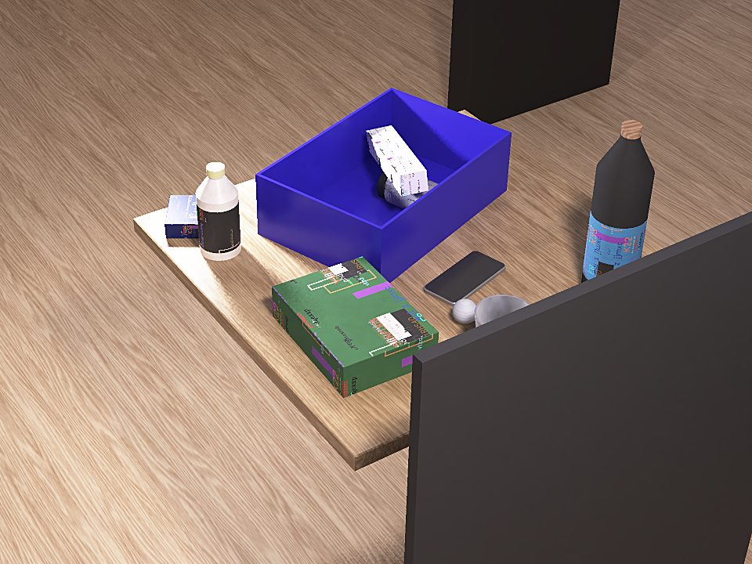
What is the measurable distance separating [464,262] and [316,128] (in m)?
1.850

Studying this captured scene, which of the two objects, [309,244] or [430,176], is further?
[430,176]

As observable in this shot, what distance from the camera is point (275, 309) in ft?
6.960

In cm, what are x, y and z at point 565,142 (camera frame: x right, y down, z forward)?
(55.5, -40.9, 398.5)

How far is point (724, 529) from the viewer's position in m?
2.305

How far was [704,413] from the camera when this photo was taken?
6.762 feet

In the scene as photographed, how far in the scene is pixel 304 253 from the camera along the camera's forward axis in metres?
2.271

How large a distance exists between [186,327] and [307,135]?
94.1 centimetres

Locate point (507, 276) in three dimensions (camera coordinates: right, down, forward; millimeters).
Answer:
(216, -8, 2235)

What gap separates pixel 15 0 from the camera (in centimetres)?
469.1

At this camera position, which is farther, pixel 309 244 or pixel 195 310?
pixel 195 310

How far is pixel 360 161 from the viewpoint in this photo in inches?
98.26

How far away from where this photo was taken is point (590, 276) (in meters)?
2.156

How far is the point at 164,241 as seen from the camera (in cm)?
230.0

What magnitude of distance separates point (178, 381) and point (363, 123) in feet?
3.052

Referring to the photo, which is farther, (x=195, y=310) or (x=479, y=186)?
(x=195, y=310)

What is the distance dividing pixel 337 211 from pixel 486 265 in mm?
269
